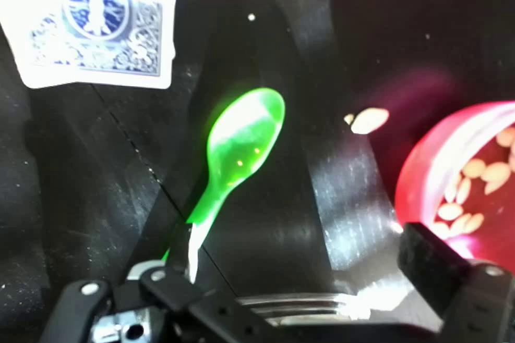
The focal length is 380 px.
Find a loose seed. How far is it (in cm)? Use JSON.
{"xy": [369, 121], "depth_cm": 21.6}
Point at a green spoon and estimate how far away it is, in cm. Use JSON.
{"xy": [244, 141], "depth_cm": 19.5}
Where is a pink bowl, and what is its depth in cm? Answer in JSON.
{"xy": [414, 172], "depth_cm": 21.8}
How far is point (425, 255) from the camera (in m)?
0.141
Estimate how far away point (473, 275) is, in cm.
11.5
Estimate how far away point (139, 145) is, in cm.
19.0
